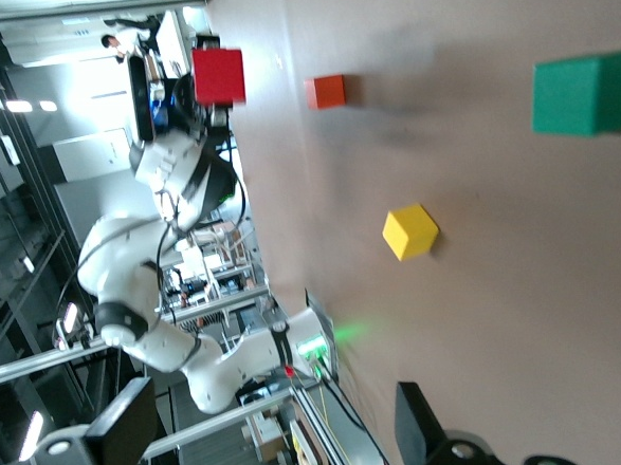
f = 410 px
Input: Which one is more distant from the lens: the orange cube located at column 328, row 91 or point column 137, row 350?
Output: point column 137, row 350
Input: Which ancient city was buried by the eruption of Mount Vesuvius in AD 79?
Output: Pompeii
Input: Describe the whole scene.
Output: Several brightly coloured blocks are spread out on a plain, smooth surface. A white robot arm with black joints and cables reaches over from one side, and dark gripper parts show at the edge of the view. Behind the arm is an indoor space with metal framing, lights and a person in the background.
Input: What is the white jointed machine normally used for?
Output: It is a robot arm, normally used to pick up, move and handle objects.
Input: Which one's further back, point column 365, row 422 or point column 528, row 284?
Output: point column 365, row 422
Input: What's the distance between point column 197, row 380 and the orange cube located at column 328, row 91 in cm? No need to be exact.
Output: 76
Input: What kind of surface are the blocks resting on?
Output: A smooth, plain brownish-grey tabletop
